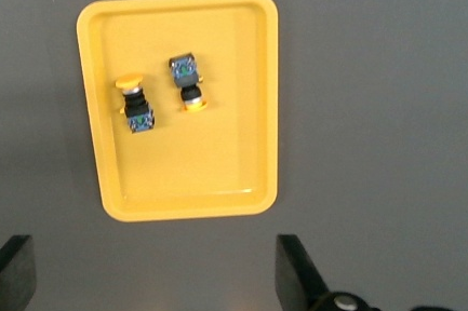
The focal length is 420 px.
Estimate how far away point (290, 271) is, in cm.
12.8
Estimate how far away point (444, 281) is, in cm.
71.4
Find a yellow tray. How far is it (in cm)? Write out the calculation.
Pixel: (206, 163)
Endpoints: (89, 113), (276, 100)
Size in the image = √((276 − 89)² + (113 − 100)²) = 187 px
Actual size ≈ 26.5 cm
Depth = focal length × actual size / size in the image = 420 × 26.5 / 187 = 59.5 cm
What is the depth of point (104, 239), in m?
0.694
